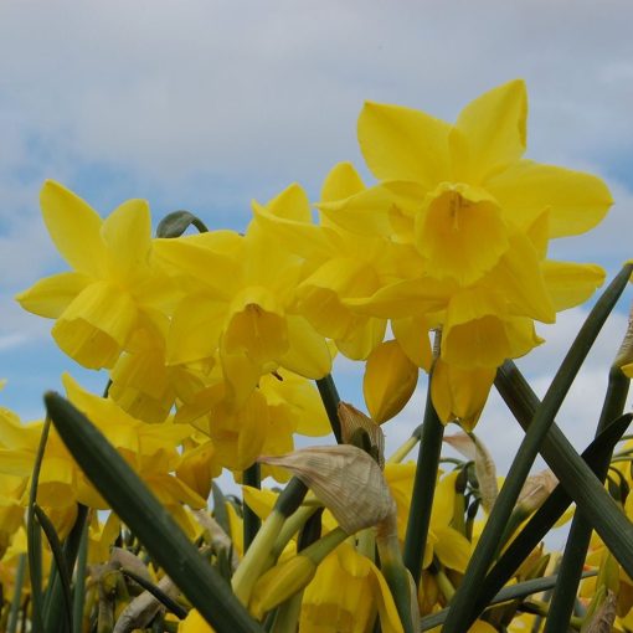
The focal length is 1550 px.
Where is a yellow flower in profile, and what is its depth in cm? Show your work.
Location: (330, 262)
Opposite edges: (298, 185), (365, 356)
Apparent span = √((365 − 298)² + (356 − 185)²) = 184 px
Physical span ≈ 4.6 cm
Depth = focal length × physical span ÷ apparent span = 1550 × 4.6 ÷ 184 = 38.7 cm
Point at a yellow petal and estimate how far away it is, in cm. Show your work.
Location: (552, 195)
Opposite edges: (485, 185), (608, 207)
Apparent span = √((608 − 485)² + (207 − 185)²) = 125 px
Physical span ≈ 3.0 cm
Depth = focal length × physical span ÷ apparent span = 1550 × 3.0 ÷ 125 = 37.2 cm
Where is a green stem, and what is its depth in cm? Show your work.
Location: (423, 490)
Opposite edges: (416, 585), (428, 381)
Apparent span = √((428 − 416)² + (585 − 381)²) = 204 px
Physical span ≈ 5.5 cm
Depth = focal length × physical span ÷ apparent span = 1550 × 5.5 ÷ 204 = 41.8 cm
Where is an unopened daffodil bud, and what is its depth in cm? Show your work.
Location: (389, 380)
Opposite edges: (380, 423), (395, 340)
Apparent span = √((395 − 380)² + (423 − 340)²) = 84 px
Physical span ≈ 2.1 cm
Depth = focal length × physical span ÷ apparent span = 1550 × 2.1 ÷ 84 = 38.8 cm
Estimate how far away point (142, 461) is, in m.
0.489
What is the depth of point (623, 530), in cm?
36.6
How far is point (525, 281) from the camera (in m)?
0.363
